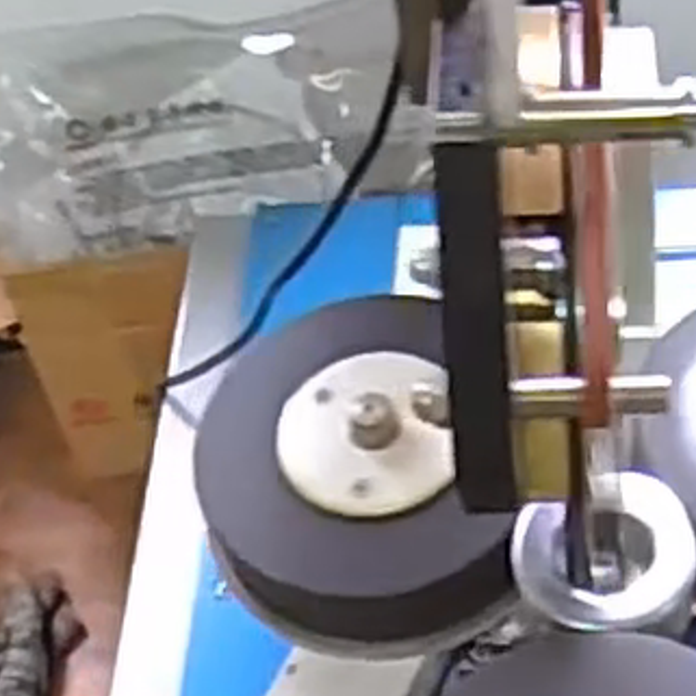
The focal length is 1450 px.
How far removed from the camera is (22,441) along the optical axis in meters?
1.183

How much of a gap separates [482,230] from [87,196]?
2.064 feet

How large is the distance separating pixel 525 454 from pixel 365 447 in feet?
0.265

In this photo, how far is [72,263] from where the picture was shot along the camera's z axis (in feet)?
3.203

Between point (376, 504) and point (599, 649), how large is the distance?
0.096 metres

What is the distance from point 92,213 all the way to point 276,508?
0.520m

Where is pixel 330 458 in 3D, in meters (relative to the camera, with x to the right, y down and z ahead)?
(-0.006, 0.040, 0.526)

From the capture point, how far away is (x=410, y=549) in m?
0.507

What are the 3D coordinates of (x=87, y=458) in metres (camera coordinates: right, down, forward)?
(-0.190, 0.082, 1.103)

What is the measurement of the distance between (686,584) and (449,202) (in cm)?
16.9

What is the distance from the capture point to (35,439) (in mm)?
1179

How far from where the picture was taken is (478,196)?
403 mm

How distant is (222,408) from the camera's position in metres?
0.546

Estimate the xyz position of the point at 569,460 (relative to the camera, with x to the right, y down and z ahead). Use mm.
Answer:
(72, 37, 465)

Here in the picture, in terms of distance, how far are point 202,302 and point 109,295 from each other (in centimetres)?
10.9

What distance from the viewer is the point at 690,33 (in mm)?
966

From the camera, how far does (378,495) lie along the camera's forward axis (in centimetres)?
51.2

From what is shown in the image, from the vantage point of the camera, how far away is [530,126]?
30.1 cm
